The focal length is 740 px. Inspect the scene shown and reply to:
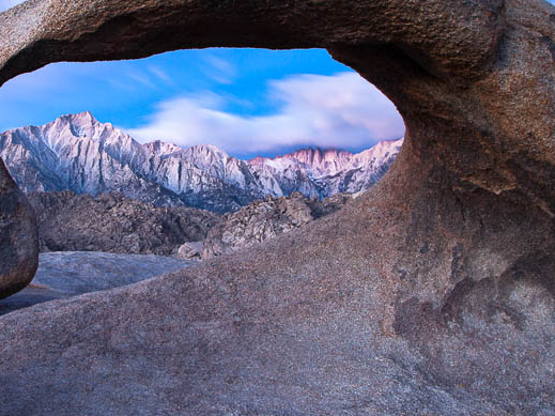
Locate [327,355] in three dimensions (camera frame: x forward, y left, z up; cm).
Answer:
(367, -23, -71)

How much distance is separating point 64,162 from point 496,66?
1944 cm

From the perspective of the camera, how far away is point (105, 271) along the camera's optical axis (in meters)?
8.71

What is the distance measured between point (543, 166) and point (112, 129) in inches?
786

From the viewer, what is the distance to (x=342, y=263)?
13.8 ft

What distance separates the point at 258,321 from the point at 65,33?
6.36ft

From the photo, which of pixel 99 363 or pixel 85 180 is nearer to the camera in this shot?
pixel 99 363

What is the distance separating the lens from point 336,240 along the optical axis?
4369 mm

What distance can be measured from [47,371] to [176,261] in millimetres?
6352

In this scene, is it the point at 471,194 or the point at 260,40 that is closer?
the point at 260,40

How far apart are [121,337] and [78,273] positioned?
4925 millimetres

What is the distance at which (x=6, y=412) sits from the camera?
3130mm

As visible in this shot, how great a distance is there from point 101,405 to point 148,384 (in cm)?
26

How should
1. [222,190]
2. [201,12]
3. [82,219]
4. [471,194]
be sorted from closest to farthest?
[201,12] < [471,194] < [82,219] < [222,190]

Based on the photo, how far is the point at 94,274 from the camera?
854 cm

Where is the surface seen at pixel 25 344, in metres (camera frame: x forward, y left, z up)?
(3.76, 1.32, -0.72)

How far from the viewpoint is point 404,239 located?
163 inches

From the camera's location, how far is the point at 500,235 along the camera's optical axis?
12.9 ft

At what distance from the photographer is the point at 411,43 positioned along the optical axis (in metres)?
2.91

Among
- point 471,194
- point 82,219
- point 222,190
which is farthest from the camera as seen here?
point 222,190

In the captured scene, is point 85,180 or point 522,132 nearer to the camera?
point 522,132

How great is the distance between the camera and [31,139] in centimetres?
2136

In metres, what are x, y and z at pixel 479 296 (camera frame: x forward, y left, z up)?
(3.95, -1.02, -0.45)
